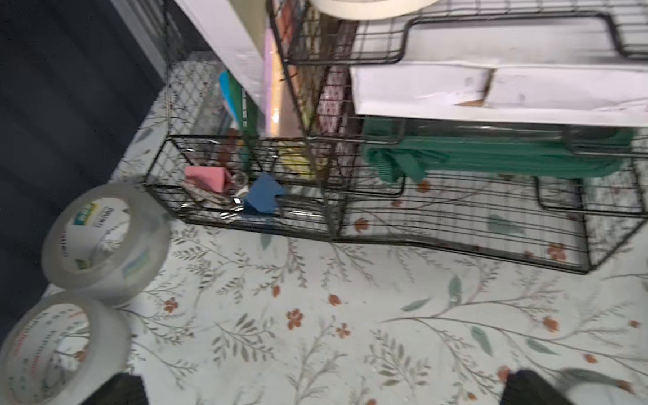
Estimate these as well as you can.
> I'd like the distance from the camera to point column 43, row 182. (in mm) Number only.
443
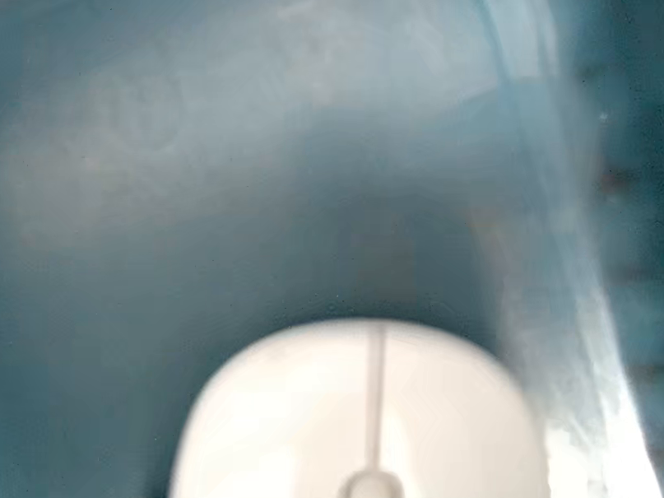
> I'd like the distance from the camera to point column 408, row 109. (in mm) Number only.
85
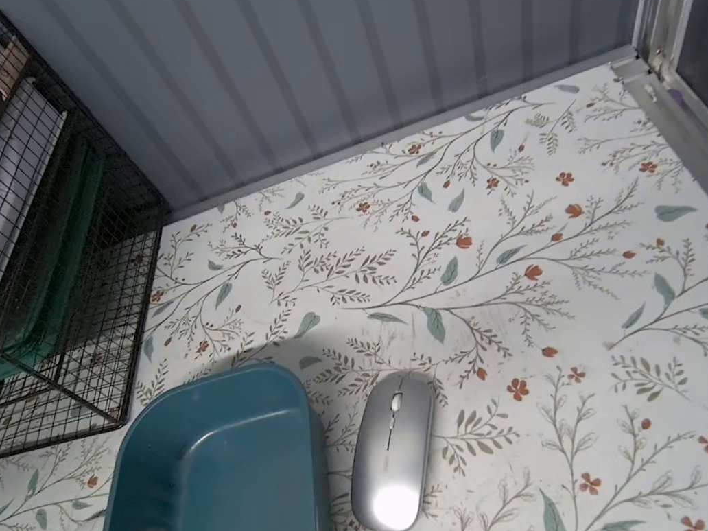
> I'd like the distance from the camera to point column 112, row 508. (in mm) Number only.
359
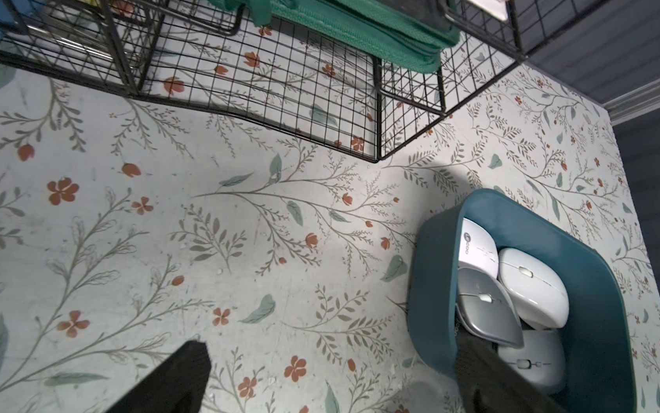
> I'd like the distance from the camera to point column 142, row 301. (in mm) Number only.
174
